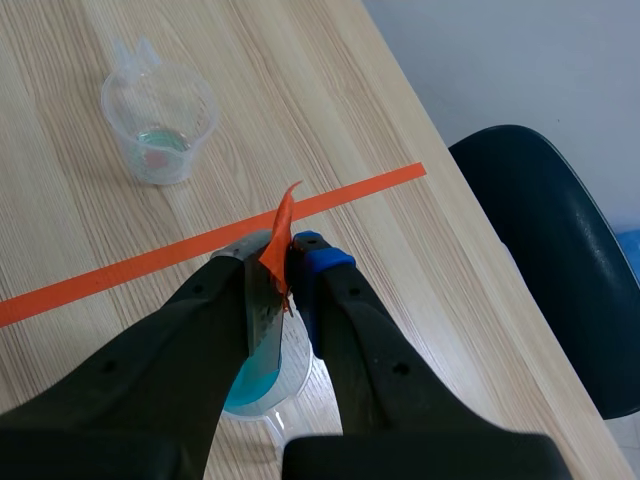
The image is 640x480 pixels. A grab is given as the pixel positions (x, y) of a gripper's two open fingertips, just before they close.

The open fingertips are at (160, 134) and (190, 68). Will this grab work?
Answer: Yes

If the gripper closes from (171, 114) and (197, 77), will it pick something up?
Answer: Yes

